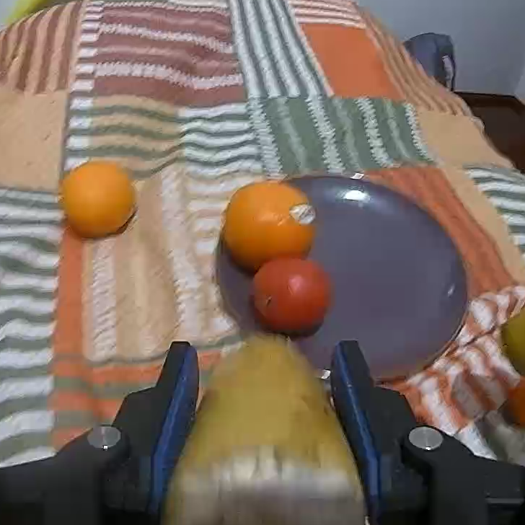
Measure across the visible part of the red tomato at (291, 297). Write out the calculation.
Actual span ≈ 5.3 cm
Endpoints: (249, 297), (332, 297)
Apparent span = 332 - 249 = 83 px
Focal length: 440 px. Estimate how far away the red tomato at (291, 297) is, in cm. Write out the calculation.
Depth = focal length × actual span / apparent span = 440 × 5.3 / 83 = 28.1 cm
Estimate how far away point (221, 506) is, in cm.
6.9
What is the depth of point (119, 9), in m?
0.491
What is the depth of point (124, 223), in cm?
36.4
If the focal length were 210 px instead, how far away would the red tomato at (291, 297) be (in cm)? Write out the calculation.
Depth = focal length × actual span / apparent span = 210 × 5.3 / 83 = 13.4 cm
